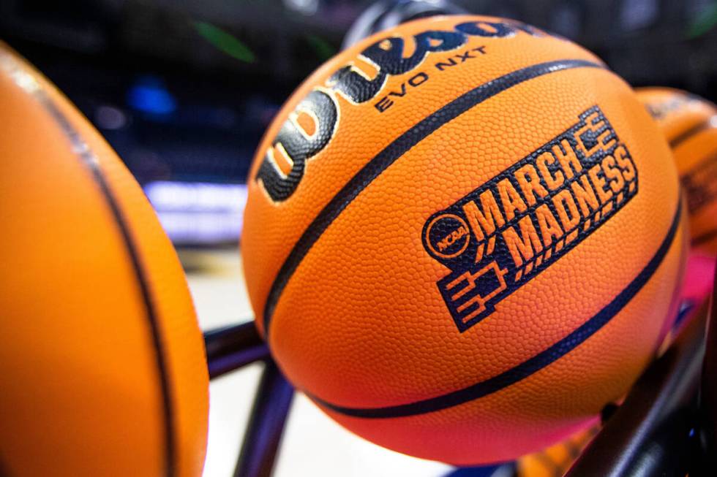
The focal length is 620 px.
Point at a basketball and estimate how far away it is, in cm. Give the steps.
Pixel: (464, 239)
Opposite edges: (446, 462), (479, 20)
Size in the image = √((479 - 446)² + (462 - 20)²) = 443 px
Physical size ≈ 23.8 cm
Distance = focal length × physical size / size in the image = 620 × 23.8 / 443 = 33.3 cm
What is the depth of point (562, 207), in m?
0.310
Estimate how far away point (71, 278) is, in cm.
22.6
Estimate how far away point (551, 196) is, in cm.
30.9
